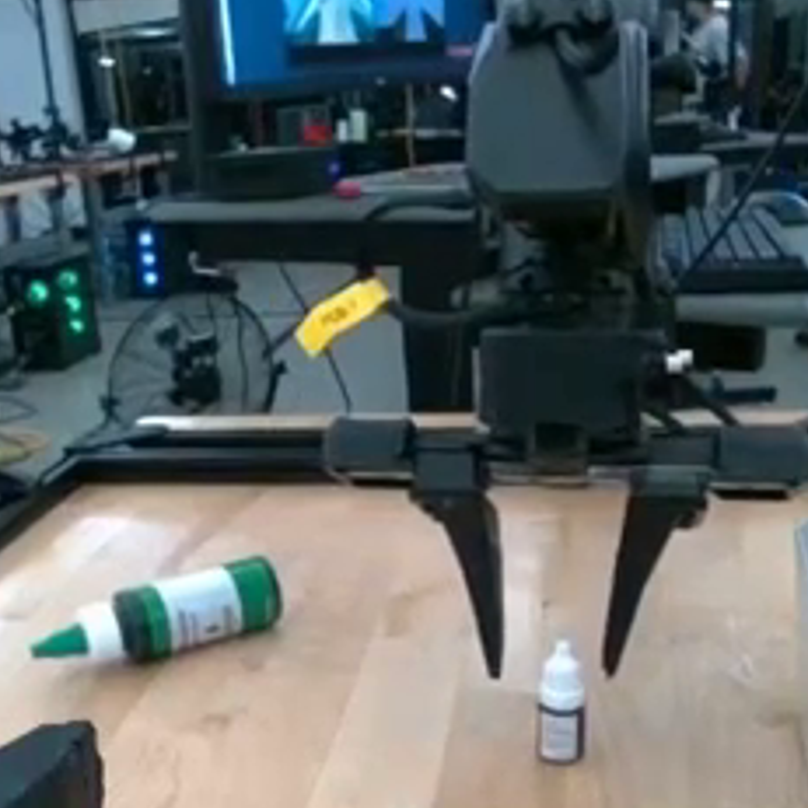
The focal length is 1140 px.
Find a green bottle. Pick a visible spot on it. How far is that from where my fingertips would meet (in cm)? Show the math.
Where the fingertips would meet: pixel (475, 740), depth ≈ 11.0 cm
Green bottle: pixel (187, 613), depth ≈ 54.1 cm
Forward = object depth - fingertip depth = 54.1 - 11.0 = 43.1 cm
Right of the fingertips ≈ -9.7 cm
Down from the fingertips ≈ 1.5 cm
Straight-line distance = √(forward² + right² + down²) = √(43.1² + (-9.7)² + 1.5²) = 44.2 cm
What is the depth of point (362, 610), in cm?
58.6
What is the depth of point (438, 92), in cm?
160.4
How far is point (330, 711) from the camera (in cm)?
49.1
